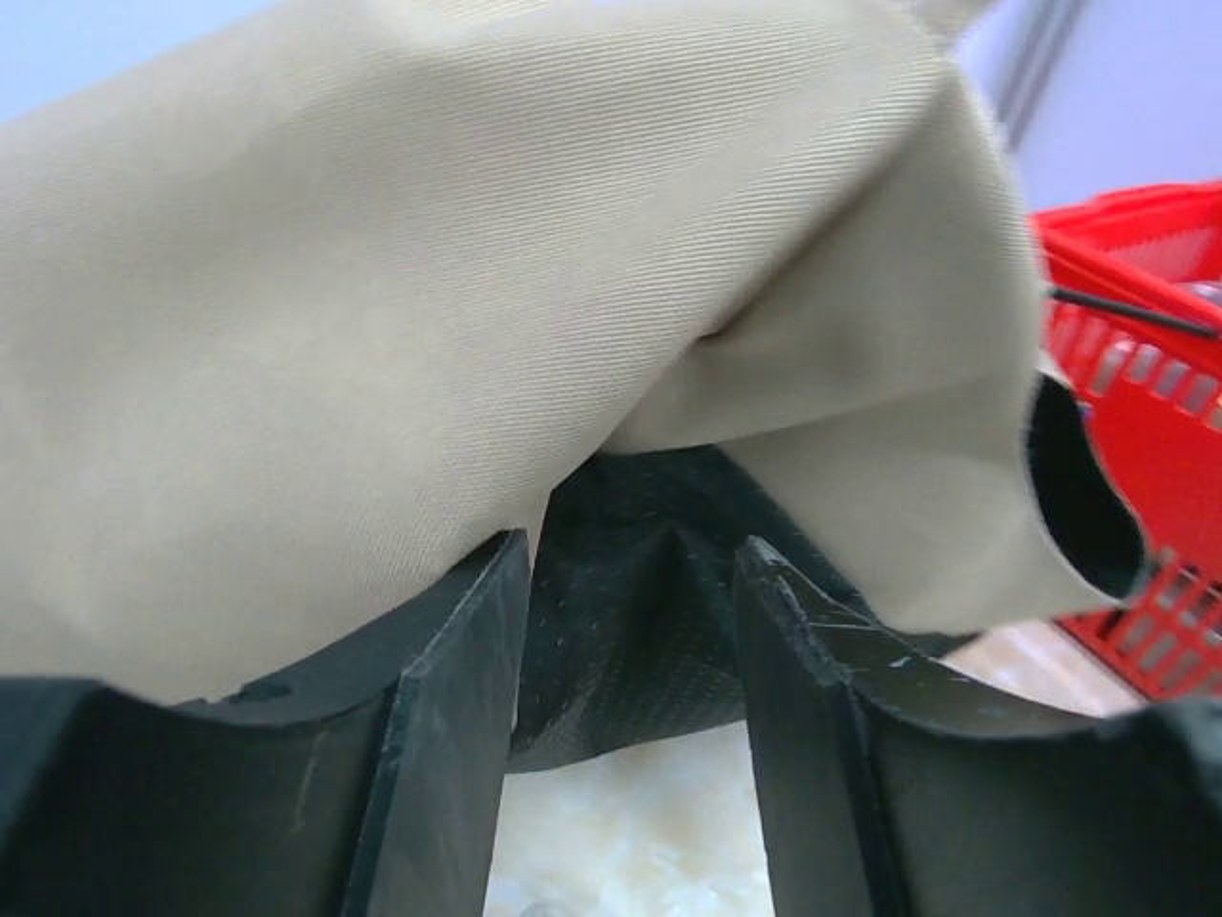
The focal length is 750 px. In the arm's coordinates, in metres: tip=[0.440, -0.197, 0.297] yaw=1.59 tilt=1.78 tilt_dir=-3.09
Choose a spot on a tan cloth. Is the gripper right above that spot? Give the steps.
Tan cloth: at (358, 262)
Spot straight below the gripper: (625, 555)
Error right in the picture ≈ -0.053 m
Error up in the picture ≈ 0.017 m
Picture right, in the arm's axes = (cos(yaw), sin(yaw)) = (cos(1.59), sin(1.59)) = (-0.019, 1.000)
Picture up, in the arm's axes = (-sin(yaw), cos(yaw)) = (-1.000, -0.019)
Move = error right · picture right + error up · picture up = -0.053 · (-0.019, 1.000) + 0.017 · (-1.000, -0.019) = (-0.016, -0.053) m
New position = tip + move = (0.440, -0.197) + (-0.016, -0.053) = (0.424, -0.250) m
Length of the move = √((-0.016)² + (-0.053)²) = 0.055 m
Lined up (within 0.02 m)? 0.055 ≥ 0.02, so no
